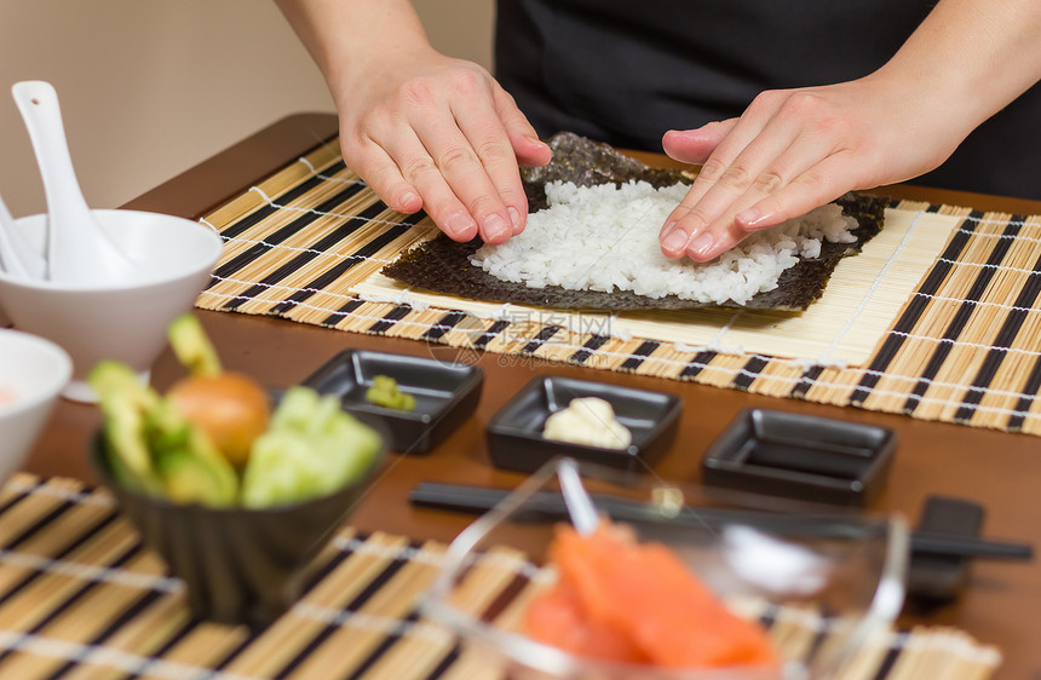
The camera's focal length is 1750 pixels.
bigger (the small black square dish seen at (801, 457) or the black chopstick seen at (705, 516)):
The black chopstick.
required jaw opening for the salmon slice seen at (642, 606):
1.4 inches.
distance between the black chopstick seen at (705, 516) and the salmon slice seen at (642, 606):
2.9 inches.
